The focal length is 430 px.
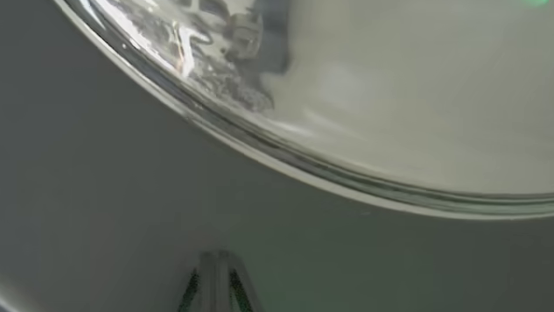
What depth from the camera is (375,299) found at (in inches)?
4.46

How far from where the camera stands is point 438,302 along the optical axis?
0.117 m

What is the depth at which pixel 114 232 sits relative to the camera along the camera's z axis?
0.341 feet

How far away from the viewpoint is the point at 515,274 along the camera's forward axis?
12.8 centimetres

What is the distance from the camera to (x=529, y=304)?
0.411ft

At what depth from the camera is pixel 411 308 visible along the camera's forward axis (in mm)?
115
